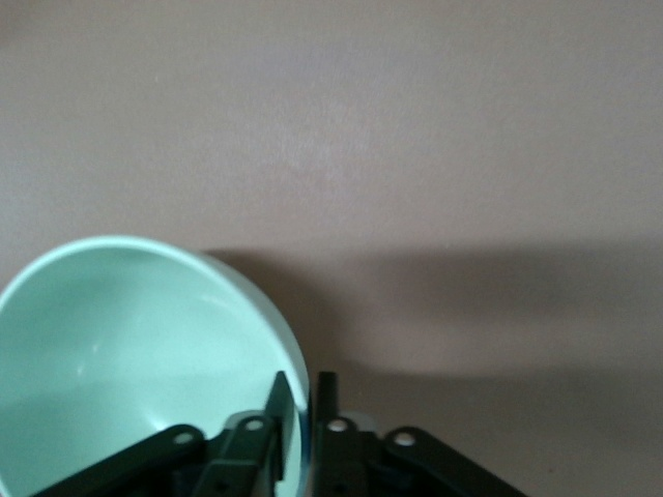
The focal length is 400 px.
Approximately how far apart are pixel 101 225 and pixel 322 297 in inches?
4.92

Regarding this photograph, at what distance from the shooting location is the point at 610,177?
0.519ft

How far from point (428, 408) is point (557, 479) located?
0.061 meters

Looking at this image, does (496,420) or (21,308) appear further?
(496,420)

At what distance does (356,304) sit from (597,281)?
10.0cm

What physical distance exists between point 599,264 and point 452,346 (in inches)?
2.72

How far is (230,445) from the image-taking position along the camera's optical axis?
0.354 ft

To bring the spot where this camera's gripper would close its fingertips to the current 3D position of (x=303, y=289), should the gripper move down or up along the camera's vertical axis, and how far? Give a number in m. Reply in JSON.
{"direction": "up", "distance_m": 0.041}

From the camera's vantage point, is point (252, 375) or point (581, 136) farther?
point (252, 375)

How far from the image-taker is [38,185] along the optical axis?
0.216 meters

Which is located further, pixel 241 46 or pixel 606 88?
pixel 241 46

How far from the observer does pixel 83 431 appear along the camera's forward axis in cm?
17.5

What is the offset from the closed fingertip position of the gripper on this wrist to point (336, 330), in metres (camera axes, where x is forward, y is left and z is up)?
(0.025, -0.012, 0.022)

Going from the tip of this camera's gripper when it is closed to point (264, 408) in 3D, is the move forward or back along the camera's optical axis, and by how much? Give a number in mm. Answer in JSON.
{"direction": "back", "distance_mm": 34}

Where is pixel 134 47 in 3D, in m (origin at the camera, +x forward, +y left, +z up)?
(0.197, 0.099, 0.101)

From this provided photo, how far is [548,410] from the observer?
0.562ft

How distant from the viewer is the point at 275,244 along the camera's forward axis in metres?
0.191

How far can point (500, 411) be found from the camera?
0.579 feet

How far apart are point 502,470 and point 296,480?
0.317 ft

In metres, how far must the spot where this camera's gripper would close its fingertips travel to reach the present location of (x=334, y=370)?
0.029

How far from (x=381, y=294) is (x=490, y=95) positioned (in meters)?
0.096

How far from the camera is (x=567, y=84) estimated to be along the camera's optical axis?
6.25 inches

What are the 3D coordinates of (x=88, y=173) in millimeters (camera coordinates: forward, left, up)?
(209, 129, 40)

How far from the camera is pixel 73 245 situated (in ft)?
0.484

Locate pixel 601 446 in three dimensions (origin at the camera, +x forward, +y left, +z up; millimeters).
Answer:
(167, -113, -83)
